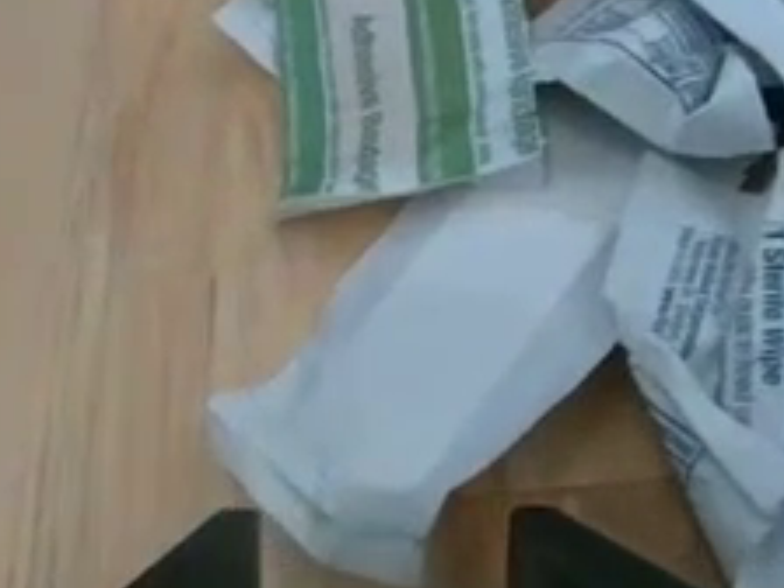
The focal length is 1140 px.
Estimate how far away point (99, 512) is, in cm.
12.8
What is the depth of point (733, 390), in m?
0.109
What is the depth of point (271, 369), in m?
0.133
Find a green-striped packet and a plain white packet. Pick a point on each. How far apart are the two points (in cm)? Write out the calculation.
Green-striped packet: pixel (407, 82), depth ≈ 14.2 cm
Plain white packet: pixel (463, 337), depth ≈ 12.0 cm
Offset across the image ≈ 3.3 cm
Depth offset = 14.2 - 12.0 = 2.2 cm
Total distance = sqrt(offset across the image^2 + depth offset^2) = sqrt(3.3^2 + 2.2^2) = 4.0 cm
